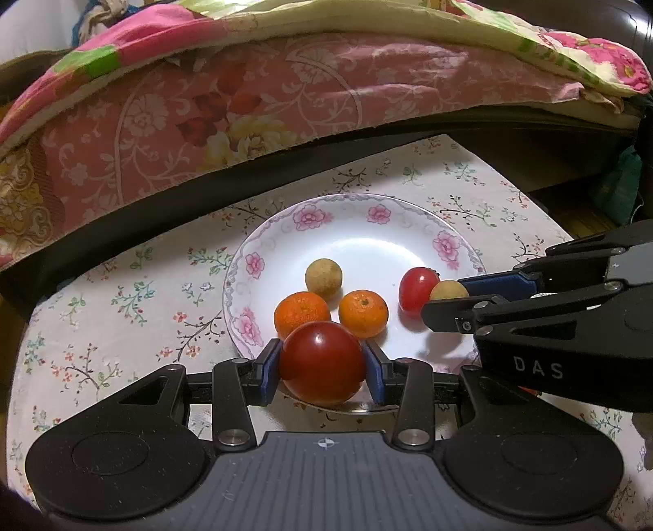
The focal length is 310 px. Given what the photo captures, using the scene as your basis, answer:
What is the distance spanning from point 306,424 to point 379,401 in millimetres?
85

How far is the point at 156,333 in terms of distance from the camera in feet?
0.70

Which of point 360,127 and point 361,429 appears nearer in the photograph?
point 361,429

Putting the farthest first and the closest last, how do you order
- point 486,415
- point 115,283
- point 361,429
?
point 115,283
point 361,429
point 486,415

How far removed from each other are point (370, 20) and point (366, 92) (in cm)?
9.3

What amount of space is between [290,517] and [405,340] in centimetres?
17.2

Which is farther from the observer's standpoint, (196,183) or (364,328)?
(196,183)

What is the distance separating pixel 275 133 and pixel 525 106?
1.366 feet

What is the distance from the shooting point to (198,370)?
7.59 inches

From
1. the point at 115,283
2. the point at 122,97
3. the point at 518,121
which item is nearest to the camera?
the point at 122,97

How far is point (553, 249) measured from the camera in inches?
5.63

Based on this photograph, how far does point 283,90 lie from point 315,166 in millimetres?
88

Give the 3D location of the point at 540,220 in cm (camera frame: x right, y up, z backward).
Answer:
(24.5, 6.5, -28.1)

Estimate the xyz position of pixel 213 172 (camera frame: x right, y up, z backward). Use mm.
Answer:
(-107, 100, -265)

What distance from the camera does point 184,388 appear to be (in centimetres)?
8.4

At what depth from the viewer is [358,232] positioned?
0.853 ft

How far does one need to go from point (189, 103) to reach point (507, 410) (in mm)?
297

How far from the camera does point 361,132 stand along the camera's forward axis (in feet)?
0.98

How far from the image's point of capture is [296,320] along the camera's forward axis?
18.1 cm

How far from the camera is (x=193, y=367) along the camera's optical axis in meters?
0.19

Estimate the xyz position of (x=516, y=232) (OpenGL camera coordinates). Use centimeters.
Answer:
(19.7, 4.7, -27.1)

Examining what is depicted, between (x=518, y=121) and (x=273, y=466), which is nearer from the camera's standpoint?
(x=273, y=466)

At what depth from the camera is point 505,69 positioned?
303 millimetres
